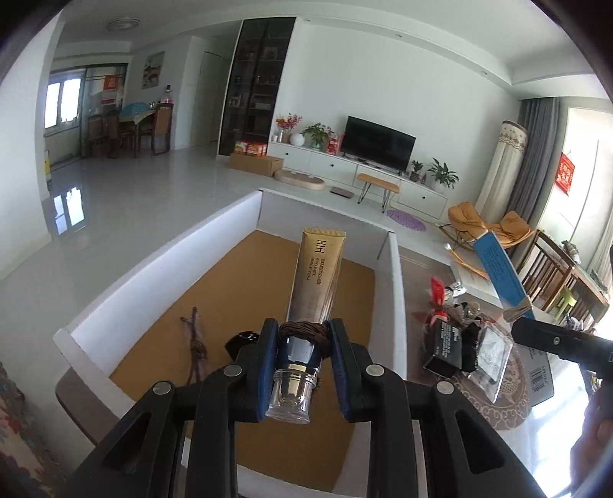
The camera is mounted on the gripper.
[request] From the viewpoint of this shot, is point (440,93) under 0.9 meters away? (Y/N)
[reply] N
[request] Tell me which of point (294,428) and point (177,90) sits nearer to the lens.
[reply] Pretty sure it's point (294,428).
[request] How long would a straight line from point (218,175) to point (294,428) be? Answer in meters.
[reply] roughly 3.00 meters
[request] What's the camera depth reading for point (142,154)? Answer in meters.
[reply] Estimated at 3.21 meters.
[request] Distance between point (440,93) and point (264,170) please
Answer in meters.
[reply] Looks like 2.58 meters.
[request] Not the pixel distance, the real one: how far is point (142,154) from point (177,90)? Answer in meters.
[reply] Roughly 1.35 meters.
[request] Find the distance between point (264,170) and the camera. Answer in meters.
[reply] 2.74 meters or so.
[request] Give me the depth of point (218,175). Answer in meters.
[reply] Close to 2.70 meters.
